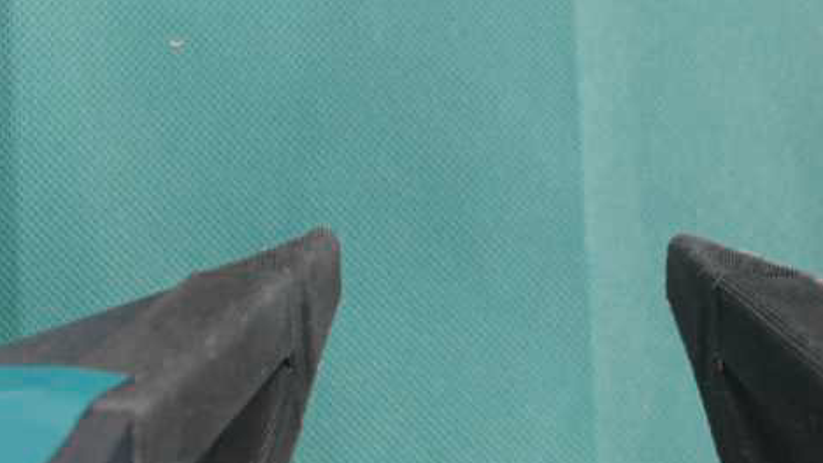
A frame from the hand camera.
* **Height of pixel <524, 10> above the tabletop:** 0 millimetres
